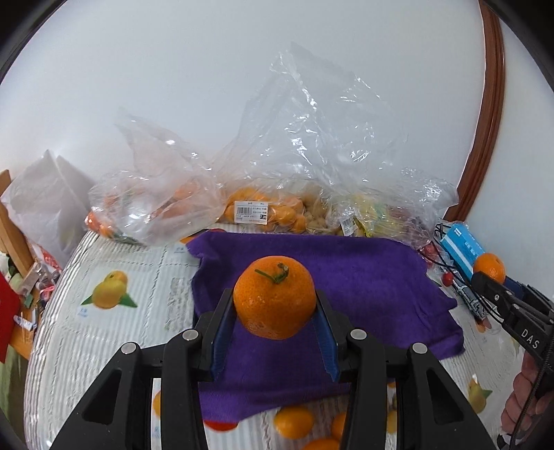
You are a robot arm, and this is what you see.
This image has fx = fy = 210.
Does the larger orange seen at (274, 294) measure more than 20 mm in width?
Yes.
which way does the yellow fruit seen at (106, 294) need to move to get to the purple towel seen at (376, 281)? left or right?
Right.
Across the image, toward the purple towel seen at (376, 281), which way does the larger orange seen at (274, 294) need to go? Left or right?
Right.
